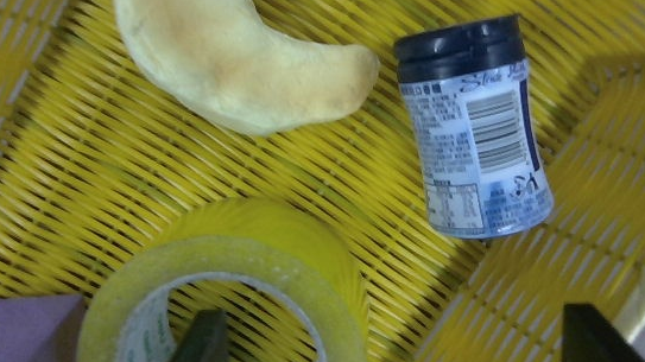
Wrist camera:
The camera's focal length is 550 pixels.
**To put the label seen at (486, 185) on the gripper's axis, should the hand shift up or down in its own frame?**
Up

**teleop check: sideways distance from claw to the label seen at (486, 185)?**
Right 3.6 cm

